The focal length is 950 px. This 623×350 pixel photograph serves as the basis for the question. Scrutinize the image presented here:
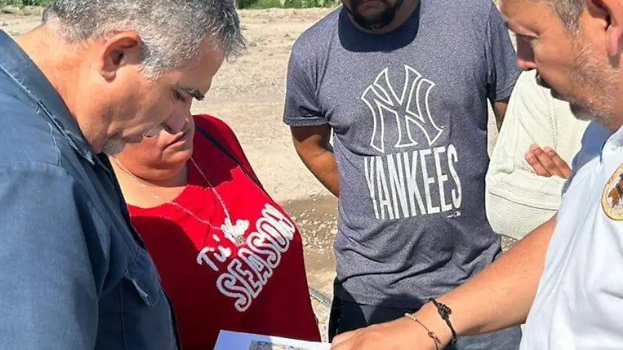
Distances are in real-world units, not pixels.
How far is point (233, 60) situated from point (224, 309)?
0.87 meters

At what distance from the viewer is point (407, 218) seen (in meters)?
3.07

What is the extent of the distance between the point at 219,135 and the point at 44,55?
1.17 m

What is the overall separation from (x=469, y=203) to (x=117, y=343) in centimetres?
162

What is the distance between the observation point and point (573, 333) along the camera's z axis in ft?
4.99

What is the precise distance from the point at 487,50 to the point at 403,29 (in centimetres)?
29

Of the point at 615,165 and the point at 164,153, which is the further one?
the point at 164,153

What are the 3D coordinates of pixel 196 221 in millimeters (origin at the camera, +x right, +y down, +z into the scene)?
(-309, 127, 2610)

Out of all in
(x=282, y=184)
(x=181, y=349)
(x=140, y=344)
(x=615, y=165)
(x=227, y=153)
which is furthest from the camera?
(x=282, y=184)

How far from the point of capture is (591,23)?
58.6 inches

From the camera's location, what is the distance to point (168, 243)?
8.44 feet

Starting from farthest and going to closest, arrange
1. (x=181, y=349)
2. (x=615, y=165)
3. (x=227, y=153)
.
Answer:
1. (x=227, y=153)
2. (x=181, y=349)
3. (x=615, y=165)

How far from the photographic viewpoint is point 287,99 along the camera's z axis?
3.47 m

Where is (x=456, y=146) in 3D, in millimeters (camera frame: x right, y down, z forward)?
(474, -94, 3071)

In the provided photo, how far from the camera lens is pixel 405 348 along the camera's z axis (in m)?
2.33

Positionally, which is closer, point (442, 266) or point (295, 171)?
point (442, 266)

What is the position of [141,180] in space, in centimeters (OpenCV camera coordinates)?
(-46, 1, 262)

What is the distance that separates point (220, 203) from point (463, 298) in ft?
2.48

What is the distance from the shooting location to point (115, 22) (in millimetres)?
1711

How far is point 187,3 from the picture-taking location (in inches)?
68.8

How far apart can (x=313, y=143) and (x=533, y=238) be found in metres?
1.42

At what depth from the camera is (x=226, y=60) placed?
6.60 ft

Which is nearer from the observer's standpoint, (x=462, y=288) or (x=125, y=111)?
(x=125, y=111)
